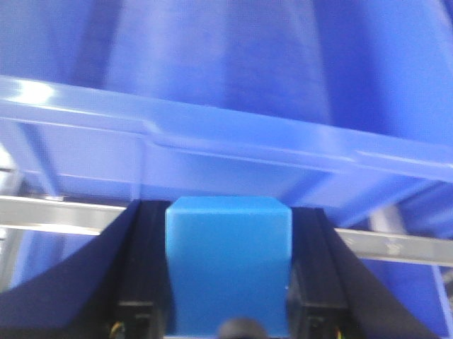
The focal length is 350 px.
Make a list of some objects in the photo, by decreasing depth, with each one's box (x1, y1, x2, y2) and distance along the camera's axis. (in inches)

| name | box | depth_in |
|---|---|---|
| blue plastic bin | [0, 0, 453, 238] | 16.3 |
| metal rail | [0, 196, 453, 267] | 12.2 |

